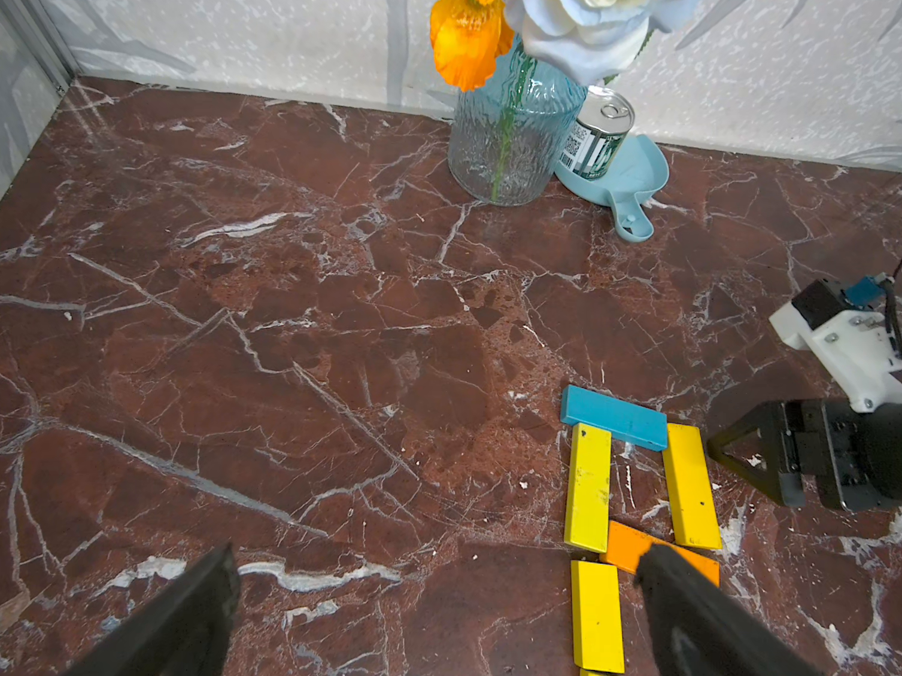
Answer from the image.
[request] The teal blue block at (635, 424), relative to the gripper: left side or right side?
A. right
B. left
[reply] A
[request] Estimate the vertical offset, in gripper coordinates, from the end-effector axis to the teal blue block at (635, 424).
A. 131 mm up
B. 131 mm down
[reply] B
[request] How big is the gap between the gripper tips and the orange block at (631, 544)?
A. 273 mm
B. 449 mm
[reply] A
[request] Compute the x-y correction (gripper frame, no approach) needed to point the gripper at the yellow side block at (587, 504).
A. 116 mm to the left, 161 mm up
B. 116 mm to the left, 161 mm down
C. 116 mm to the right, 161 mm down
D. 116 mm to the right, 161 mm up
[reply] C
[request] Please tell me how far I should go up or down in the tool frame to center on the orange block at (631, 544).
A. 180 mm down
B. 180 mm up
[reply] A
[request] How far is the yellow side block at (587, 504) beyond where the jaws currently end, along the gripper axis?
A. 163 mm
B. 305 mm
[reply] A
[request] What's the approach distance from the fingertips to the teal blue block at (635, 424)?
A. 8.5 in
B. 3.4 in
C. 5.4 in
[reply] A
